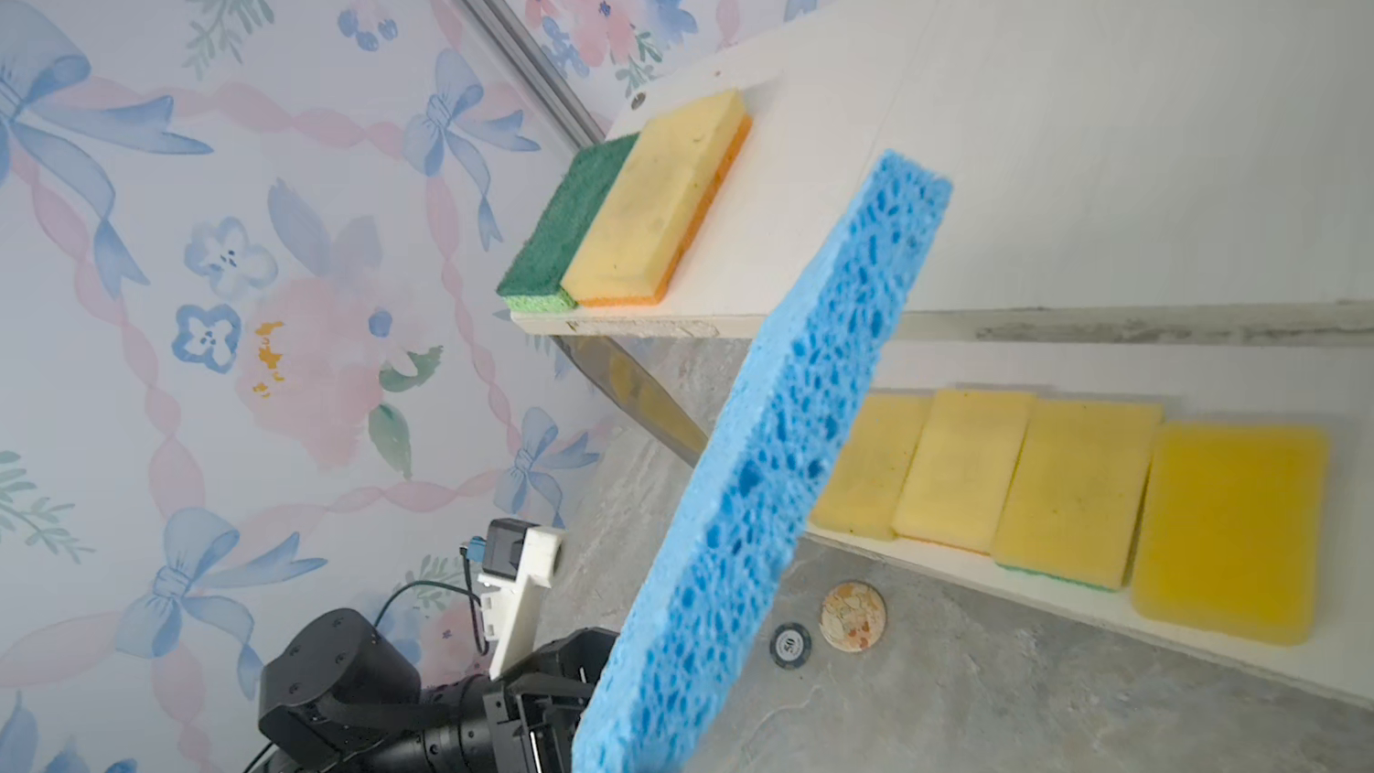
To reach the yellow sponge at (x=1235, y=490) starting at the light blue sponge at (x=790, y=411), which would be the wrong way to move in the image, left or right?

left

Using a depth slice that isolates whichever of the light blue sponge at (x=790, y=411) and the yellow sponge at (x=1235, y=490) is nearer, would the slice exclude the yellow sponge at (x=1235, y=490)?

yes

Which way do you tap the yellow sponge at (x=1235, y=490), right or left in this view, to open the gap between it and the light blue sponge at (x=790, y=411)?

right

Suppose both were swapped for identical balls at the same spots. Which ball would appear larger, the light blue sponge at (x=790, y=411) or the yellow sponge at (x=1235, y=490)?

the light blue sponge

